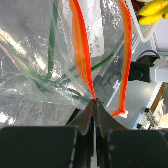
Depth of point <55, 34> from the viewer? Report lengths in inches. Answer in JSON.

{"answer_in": 12.9}

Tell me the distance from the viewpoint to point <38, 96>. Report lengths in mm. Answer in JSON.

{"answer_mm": 337}

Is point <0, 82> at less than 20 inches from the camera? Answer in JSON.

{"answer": true}

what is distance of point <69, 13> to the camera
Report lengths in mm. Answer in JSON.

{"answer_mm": 335}

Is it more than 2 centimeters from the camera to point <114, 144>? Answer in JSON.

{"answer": true}

